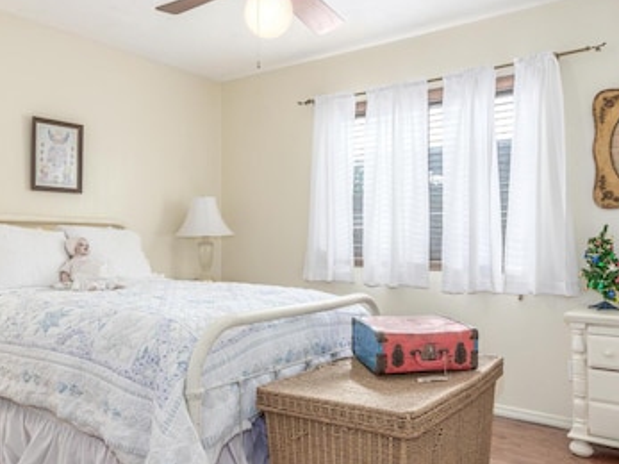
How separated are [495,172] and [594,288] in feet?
2.79

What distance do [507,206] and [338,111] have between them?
1.38 metres

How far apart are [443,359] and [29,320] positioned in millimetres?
1709

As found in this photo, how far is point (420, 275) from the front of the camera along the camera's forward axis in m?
3.92

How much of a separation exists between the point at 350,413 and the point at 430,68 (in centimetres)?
281

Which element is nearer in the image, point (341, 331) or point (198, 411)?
point (198, 411)

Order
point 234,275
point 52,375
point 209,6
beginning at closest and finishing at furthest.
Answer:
1. point 52,375
2. point 209,6
3. point 234,275

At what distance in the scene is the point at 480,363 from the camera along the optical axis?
2.42 metres

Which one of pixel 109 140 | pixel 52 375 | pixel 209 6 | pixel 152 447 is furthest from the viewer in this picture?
pixel 109 140

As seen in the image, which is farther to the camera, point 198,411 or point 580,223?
point 580,223

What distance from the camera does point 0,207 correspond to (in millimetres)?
3398

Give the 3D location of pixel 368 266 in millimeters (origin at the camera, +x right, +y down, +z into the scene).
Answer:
(394, 238, 4086)

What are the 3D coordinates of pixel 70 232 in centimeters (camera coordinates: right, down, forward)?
(-146, 1, 342)

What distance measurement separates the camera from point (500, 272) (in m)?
3.62

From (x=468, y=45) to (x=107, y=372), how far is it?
118 inches

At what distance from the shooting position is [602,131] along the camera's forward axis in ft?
11.1

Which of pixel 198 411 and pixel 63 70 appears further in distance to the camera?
pixel 63 70

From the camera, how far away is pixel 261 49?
427 cm

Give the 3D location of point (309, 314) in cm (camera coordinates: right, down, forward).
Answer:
(-1, 34, 243)

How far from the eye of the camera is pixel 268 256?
15.5ft

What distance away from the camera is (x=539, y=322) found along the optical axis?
3593 mm

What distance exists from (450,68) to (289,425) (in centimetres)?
277

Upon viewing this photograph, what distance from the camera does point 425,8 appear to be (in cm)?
357
